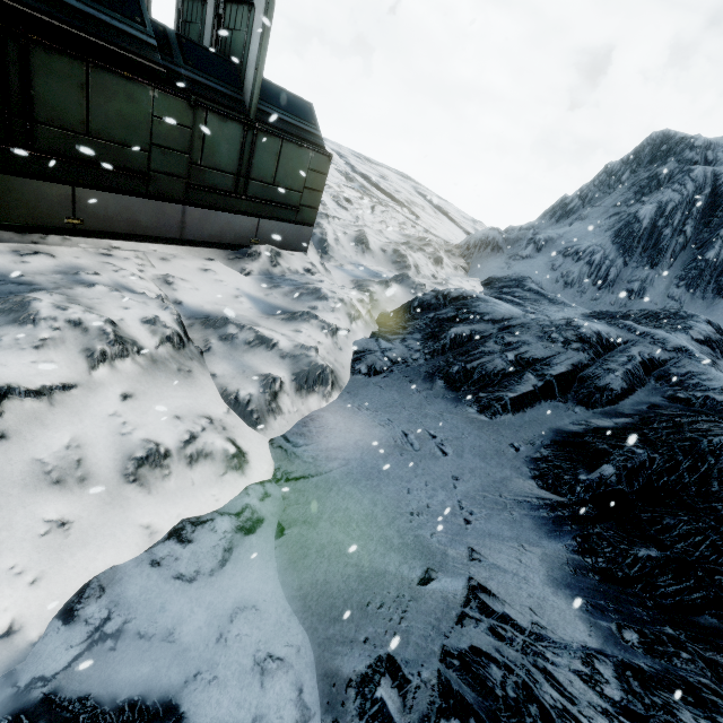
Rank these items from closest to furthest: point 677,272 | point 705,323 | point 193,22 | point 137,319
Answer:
point 137,319 < point 193,22 < point 705,323 < point 677,272

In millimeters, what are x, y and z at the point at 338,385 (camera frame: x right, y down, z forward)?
(-409, 429, 6391)

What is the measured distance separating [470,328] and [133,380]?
659cm

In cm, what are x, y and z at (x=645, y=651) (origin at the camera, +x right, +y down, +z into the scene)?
(239, 244, 304)

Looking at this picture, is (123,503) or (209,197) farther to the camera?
(209,197)

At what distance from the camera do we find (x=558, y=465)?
204 inches

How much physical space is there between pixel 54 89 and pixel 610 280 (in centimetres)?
2086

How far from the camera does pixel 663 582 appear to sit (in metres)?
3.58

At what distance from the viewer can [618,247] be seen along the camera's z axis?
1811 cm

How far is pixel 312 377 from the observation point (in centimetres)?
574

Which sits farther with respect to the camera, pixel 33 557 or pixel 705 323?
pixel 705 323

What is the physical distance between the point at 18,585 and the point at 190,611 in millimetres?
1298

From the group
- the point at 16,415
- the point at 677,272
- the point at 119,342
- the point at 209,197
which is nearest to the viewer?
the point at 16,415

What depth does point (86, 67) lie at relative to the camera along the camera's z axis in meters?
5.27

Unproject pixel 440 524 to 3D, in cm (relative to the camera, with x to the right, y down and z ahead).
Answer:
(93, 194, 429)

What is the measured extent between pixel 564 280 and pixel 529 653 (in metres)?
19.2

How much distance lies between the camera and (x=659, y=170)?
1973 cm

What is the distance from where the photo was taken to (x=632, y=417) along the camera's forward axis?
620cm

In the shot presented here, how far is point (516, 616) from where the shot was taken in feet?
11.0

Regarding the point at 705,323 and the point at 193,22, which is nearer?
the point at 193,22

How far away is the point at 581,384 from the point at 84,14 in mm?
9602

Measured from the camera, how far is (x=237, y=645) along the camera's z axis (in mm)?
3039

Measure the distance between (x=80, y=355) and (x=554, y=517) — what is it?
5865 mm
